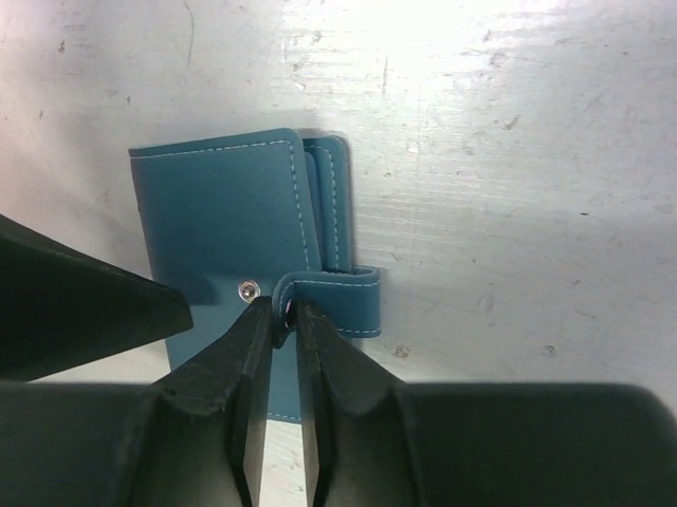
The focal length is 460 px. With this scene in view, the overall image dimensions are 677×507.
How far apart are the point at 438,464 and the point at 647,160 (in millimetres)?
110

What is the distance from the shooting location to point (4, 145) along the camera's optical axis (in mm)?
204

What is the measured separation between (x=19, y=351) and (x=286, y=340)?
8.8 cm

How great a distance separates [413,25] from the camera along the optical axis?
12.2cm

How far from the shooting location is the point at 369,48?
0.128 meters

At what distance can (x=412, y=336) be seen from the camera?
152 millimetres

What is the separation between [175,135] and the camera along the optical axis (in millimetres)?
163

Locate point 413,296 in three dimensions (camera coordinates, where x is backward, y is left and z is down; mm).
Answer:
(-147, -23, 13)

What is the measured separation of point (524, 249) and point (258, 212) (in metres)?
0.079

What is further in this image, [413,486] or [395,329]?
[395,329]

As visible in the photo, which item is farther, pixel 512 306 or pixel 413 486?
pixel 512 306

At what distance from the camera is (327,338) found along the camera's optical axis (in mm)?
105

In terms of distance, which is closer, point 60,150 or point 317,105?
point 317,105

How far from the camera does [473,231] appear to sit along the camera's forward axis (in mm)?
134

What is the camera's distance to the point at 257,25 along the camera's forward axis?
0.138 meters

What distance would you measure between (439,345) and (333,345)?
0.195 ft

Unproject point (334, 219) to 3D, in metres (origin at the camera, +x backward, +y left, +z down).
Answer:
(-0.143, 0.001, -0.011)
